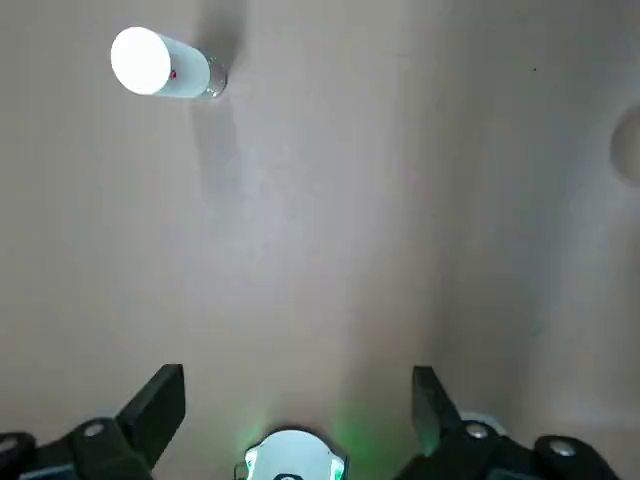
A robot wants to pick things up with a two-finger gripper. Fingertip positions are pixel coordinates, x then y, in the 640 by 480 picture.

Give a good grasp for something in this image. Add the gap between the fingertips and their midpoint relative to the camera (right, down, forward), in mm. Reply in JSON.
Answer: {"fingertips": [[152, 105], [160, 22]], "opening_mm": 80, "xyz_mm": [-170, -185, 395]}

